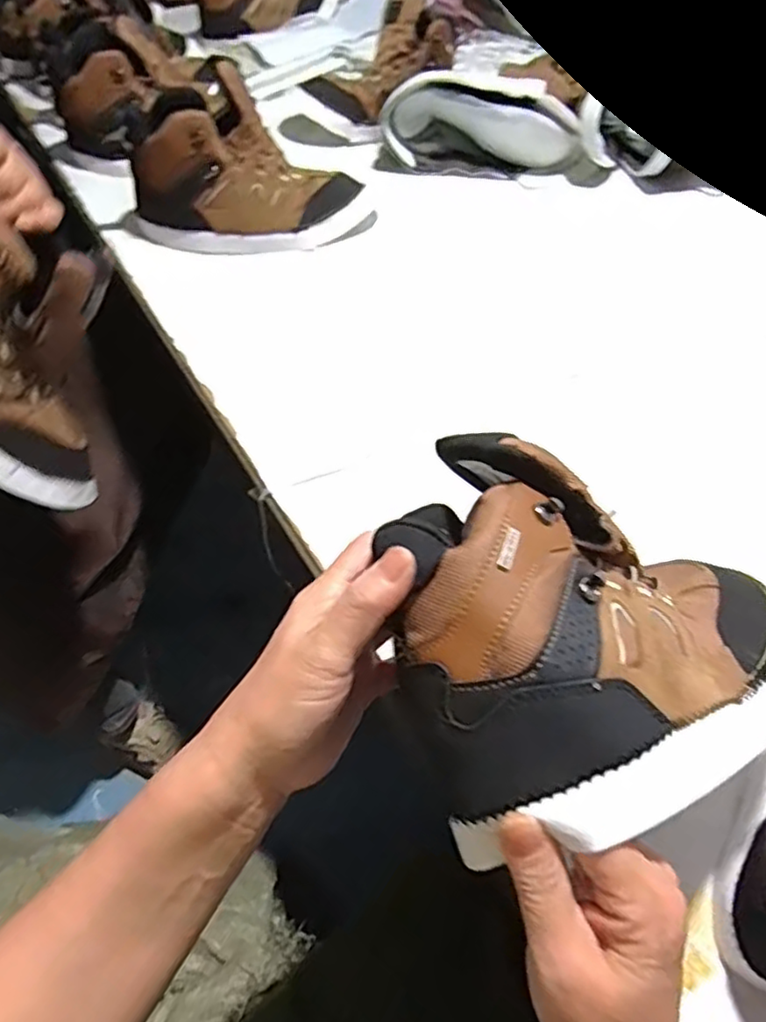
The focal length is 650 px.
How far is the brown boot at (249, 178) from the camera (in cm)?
74.3
